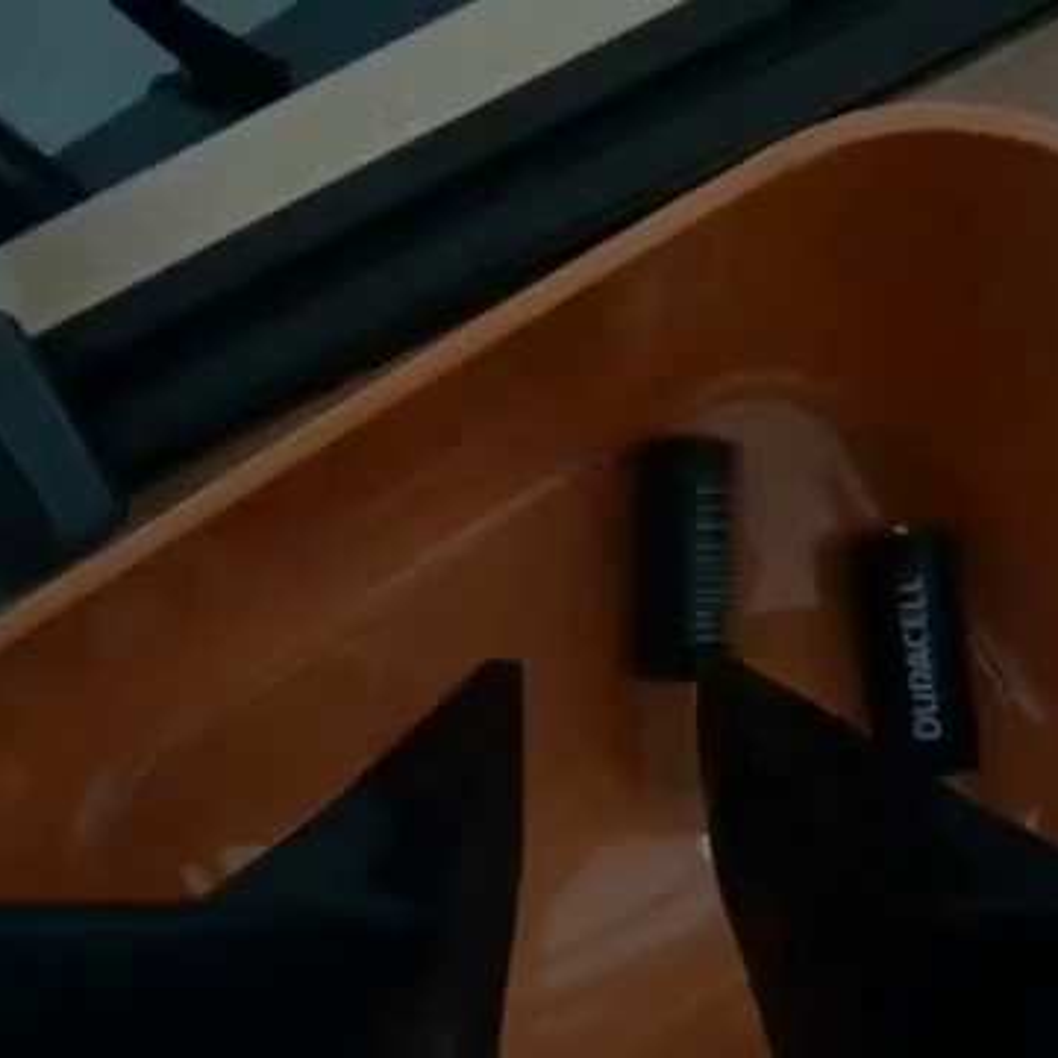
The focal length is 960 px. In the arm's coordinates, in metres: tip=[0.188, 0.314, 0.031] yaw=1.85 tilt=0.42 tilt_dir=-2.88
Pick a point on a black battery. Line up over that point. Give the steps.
Black battery: at (909, 615)
Going straight down, the gripper lands at: (585, 683)
Gap right in the image ≈ 0.042 m
Gap up in the image ≈ 0.009 m
Image right, in the arm's axes = (cos(yaw), sin(yaw)) = (cos(1.85), sin(1.85)) = (-0.276, 0.961)
Image up, in the arm's axes = (-sin(yaw), cos(yaw)) = (-0.961, -0.276)
Move = gap right × image right + gap up × image up = 0.042 × (-0.276, 0.961) + 0.009 × (-0.961, -0.276) = (-0.020, 0.038) m
New position = tip + move = (0.188, 0.314) + (-0.020, 0.038) = (0.168, 0.352) m
Length of the move = √((-0.020)² + 0.038²) = 0.043 m
Lined up before moving (within 0.02 m)? 0.043 ≥ 0.02, so no
